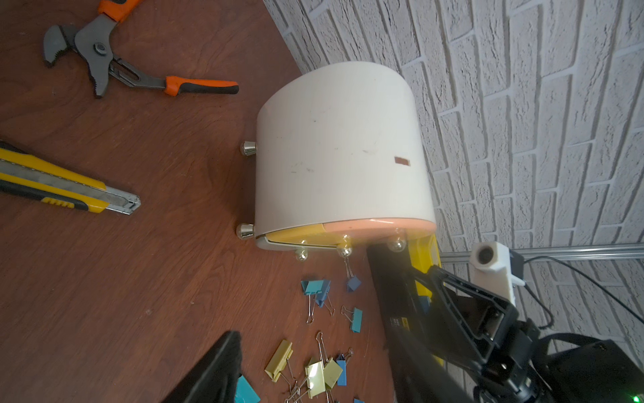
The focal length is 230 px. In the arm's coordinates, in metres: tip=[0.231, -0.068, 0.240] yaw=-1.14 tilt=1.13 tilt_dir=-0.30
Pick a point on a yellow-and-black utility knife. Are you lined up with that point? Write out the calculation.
Yellow-and-black utility knife: pixel (90, 192)
Where the gripper would land if it went straight down: (128, 300)
Gap right in the picture ≈ -0.049 m
Gap up in the picture ≈ 0.091 m
Picture right, in the arm's axes = (cos(yaw), sin(yaw)) = (cos(-1.14), sin(-1.14)) = (0.418, -0.909)
Picture up, in the arm's axes = (-sin(yaw), cos(yaw)) = (0.909, 0.418)
Move = gap right · picture right + gap up · picture up = -0.049 · (0.418, -0.909) + 0.091 · (0.909, 0.418) = (0.062, 0.083) m
Target = tip + move = (0.231, -0.068) + (0.062, 0.083) = (0.293, 0.015) m
Length of the move = √(0.062² + 0.083²) = 0.104 m
Lined up (within 0.02 m)? 0.104 ≥ 0.02, so no
